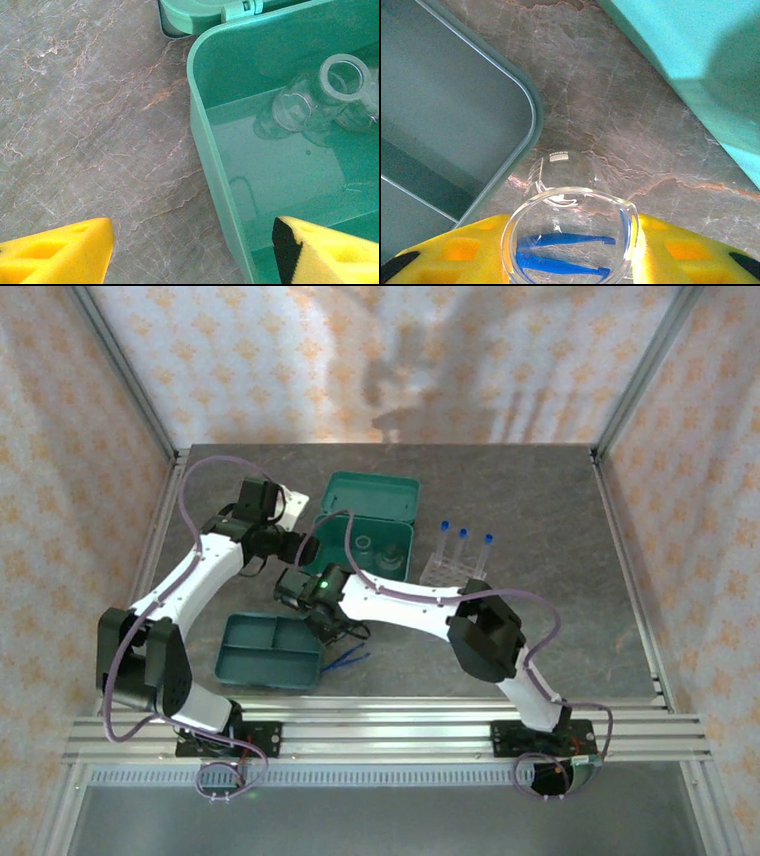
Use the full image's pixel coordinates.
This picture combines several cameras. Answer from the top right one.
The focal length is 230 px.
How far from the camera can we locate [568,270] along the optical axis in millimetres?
154

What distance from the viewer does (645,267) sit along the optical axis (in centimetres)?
7.4

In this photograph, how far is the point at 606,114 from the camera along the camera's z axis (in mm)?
134

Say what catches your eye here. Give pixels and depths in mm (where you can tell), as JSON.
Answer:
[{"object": "flat teal divided tray", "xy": [446, 112], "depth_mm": 125}, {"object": "small clear glass beaker", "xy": [568, 207]}]

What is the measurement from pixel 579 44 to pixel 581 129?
0.153ft

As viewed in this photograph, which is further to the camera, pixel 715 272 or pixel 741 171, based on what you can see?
pixel 741 171

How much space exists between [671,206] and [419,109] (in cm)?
16.3

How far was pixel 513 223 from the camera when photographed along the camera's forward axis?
0.085 meters

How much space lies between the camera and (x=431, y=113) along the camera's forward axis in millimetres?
125

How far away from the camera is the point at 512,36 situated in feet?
0.394

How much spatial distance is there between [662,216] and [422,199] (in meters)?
0.141

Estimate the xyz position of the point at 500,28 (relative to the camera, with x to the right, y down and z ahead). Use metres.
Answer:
(-0.037, -0.058, 0.119)

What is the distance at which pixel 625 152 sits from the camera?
14.1 cm

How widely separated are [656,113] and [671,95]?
0.043 ft

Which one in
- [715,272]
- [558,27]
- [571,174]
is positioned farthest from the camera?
[571,174]

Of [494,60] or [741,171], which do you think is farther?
[741,171]

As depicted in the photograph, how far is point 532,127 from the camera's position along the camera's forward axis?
0.103 metres

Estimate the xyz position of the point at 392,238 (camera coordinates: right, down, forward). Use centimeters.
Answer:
(-11.0, 6.0, 14.0)
